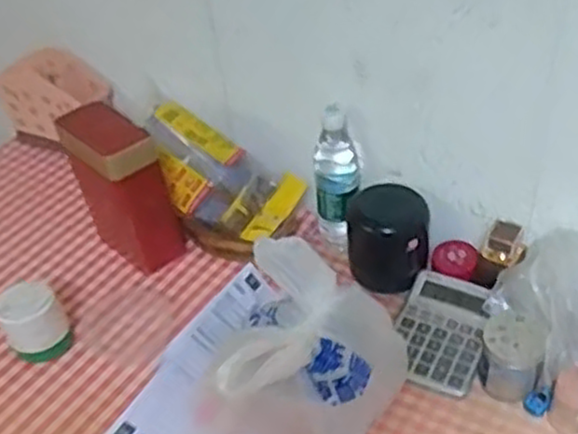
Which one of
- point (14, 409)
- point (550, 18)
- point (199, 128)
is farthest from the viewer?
point (199, 128)

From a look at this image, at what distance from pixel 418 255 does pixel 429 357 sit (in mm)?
167

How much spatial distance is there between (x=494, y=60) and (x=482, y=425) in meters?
0.46

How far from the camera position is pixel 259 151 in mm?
1199

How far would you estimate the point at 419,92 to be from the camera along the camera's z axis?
39.29 inches

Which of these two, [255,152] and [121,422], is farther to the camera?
[255,152]

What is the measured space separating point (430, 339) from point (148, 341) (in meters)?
0.38

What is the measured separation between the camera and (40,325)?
997 millimetres

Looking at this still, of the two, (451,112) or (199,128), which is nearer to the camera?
(451,112)

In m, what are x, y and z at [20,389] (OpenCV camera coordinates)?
(-0.345, 0.229, 1.005)

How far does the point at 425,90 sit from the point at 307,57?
0.579ft

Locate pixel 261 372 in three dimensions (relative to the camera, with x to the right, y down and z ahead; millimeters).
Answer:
(-28, 162, 762)

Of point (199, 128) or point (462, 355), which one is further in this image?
point (199, 128)

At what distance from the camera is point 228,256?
1143mm

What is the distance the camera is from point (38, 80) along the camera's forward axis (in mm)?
1360

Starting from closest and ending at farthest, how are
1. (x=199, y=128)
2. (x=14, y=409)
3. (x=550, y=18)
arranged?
1. (x=550, y=18)
2. (x=14, y=409)
3. (x=199, y=128)

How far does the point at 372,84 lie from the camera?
1026 millimetres

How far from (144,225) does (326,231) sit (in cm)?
27.1

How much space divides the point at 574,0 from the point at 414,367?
488 mm

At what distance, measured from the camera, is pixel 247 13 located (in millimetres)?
1092

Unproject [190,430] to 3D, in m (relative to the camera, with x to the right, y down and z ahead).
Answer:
(-0.123, 0.270, 0.931)

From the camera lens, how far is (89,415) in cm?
94.6

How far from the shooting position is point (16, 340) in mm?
991
